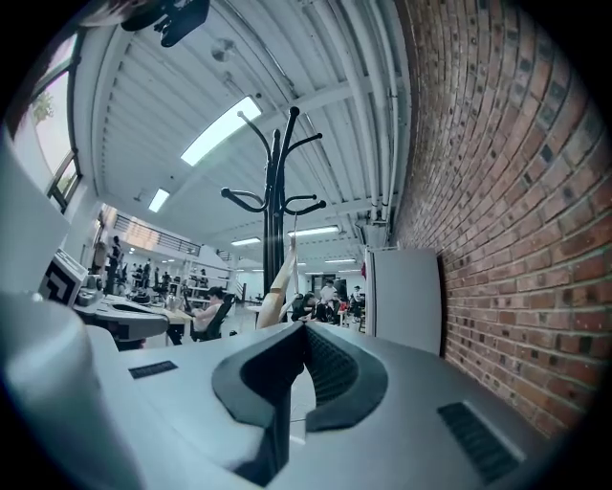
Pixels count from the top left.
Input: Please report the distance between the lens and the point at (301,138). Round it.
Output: Depth: 156cm.
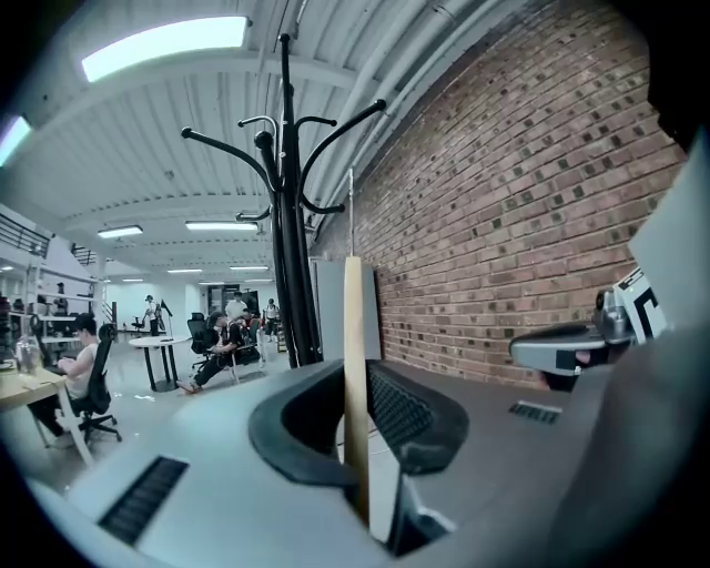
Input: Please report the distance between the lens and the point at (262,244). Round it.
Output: Depth: 351cm.
